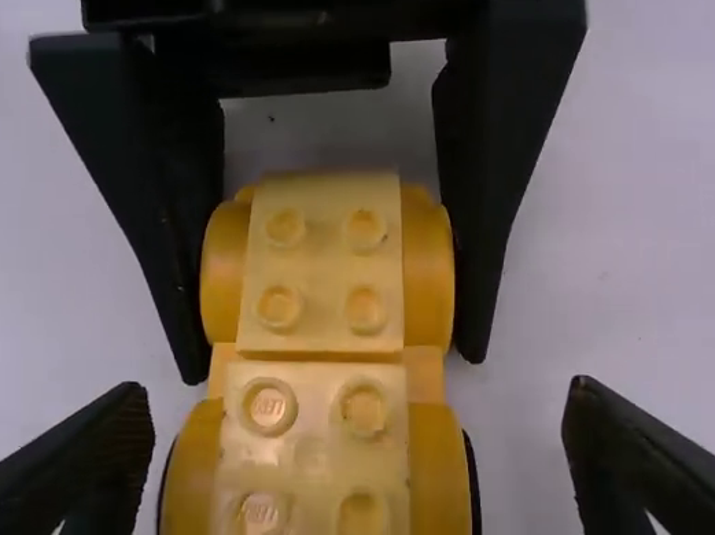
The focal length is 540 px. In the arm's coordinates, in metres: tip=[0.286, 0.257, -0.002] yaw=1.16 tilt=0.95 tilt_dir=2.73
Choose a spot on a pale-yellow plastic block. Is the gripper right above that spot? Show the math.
Pale-yellow plastic block: at (324, 295)
Where the gripper would land: (355, 409)
Offset right in the image ≈ -0.006 m
Offset up in the image ≈ 0.020 m
Image right, in the arm's axes = (cos(yaw), sin(yaw)) = (cos(1.16), sin(1.16)) = (0.399, 0.917)
Image up, in the arm's axes = (-sin(yaw), cos(yaw)) = (-0.917, 0.399)
Move = offset right × image right + offset up × image up = -0.006 × (0.399, 0.917) + 0.020 × (-0.917, 0.399) = (-0.021, 0.002) m
Goal = tip + move = (0.286, 0.257) + (-0.021, 0.002) = (0.265, 0.259) m
Length of the move = √((-0.021)² + 0.002²) = 0.021 m
Lined up (within 0.02 m)? 0.021 ≥ 0.02, so no
